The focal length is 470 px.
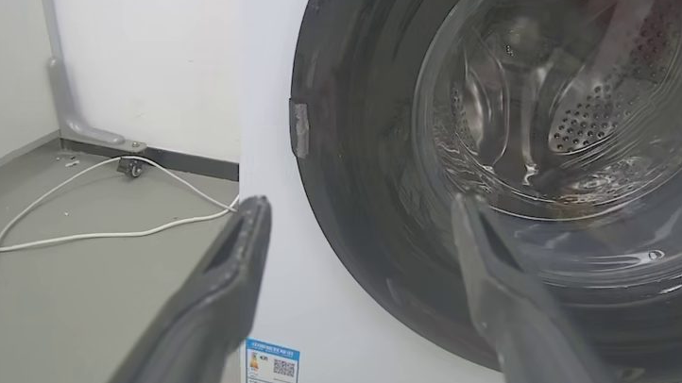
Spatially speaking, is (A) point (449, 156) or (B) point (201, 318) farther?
(A) point (449, 156)

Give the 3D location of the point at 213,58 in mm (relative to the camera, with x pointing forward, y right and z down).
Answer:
(1055, -281, -298)

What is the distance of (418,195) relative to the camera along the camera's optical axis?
1.403ft

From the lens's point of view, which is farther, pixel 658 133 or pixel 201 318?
pixel 658 133

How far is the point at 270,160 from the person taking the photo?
0.445 meters

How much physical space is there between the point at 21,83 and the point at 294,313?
0.925 m

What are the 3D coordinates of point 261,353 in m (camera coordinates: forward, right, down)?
(0.604, -0.099, 0.204)

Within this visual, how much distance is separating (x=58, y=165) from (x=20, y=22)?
1.253 ft

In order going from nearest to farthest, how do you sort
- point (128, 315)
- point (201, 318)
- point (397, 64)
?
point (201, 318)
point (397, 64)
point (128, 315)

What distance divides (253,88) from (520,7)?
0.233 m

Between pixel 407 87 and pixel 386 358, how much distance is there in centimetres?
34.0

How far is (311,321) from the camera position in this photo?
553mm

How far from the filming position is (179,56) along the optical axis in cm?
107.2

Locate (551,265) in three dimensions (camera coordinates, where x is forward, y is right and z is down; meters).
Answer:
(0.441, 0.204, 0.072)

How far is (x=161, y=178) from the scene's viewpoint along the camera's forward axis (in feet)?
4.095

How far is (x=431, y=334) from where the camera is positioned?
464mm

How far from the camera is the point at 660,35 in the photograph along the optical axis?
354 mm

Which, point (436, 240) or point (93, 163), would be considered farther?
point (93, 163)

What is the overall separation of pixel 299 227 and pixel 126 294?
54.8 centimetres

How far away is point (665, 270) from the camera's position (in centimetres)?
40.1

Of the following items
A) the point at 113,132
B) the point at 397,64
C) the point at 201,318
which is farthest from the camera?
the point at 113,132

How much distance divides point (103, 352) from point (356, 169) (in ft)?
1.958

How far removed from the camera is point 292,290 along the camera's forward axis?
0.532 meters
